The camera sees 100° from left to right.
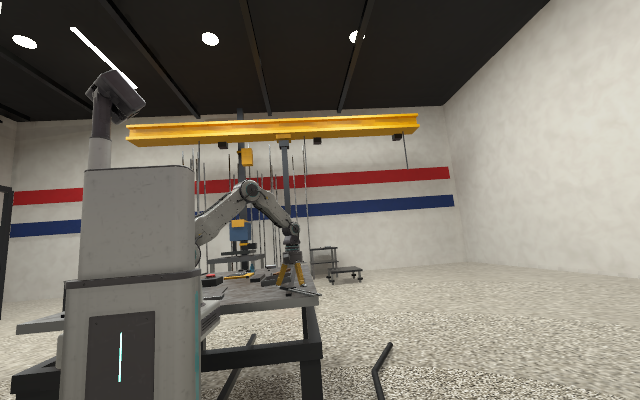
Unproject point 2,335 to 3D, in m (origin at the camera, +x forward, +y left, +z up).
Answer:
(4.293, 5.069, -2.164)

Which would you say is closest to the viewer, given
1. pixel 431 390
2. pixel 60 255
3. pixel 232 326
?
pixel 431 390

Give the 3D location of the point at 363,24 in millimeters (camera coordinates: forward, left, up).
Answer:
(5892, -953, 3847)

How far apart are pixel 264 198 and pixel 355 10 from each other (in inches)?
251.65

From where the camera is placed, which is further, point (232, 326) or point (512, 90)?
point (512, 90)

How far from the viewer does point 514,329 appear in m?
2.836

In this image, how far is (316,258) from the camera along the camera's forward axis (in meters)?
9.270

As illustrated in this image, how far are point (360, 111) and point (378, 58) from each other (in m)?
2.846

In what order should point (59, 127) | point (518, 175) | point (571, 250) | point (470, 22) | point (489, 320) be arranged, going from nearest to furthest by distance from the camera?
point (489, 320) → point (571, 250) → point (470, 22) → point (518, 175) → point (59, 127)

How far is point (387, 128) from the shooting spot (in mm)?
7852

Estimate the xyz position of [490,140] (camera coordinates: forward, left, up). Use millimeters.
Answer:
(8124, -5152, 1798)

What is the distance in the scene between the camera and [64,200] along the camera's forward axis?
894.2cm

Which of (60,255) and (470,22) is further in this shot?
(60,255)

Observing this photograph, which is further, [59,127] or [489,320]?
[59,127]

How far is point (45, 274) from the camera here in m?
8.592

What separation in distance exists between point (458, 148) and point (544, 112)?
342.4 centimetres

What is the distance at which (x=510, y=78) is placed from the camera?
23.743 ft

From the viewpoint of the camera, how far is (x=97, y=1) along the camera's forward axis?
5.208 m

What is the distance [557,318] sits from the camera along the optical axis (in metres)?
3.065

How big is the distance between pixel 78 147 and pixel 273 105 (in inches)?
271.54

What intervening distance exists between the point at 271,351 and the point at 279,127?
729.9 centimetres

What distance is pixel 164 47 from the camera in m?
6.492

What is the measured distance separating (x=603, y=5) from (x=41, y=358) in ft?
33.697
